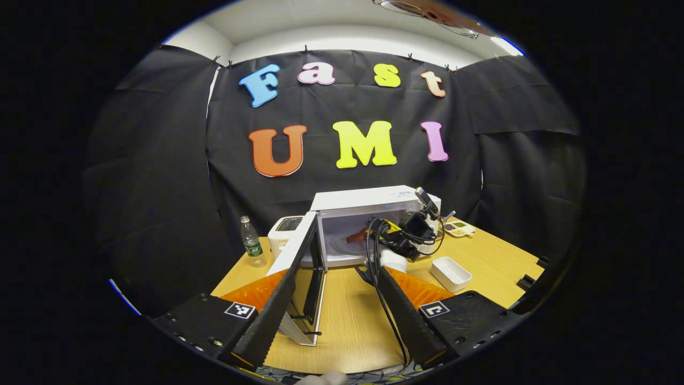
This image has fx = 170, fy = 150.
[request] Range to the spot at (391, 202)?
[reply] 452 mm
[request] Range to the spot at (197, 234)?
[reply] 590 mm
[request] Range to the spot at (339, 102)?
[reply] 808 mm
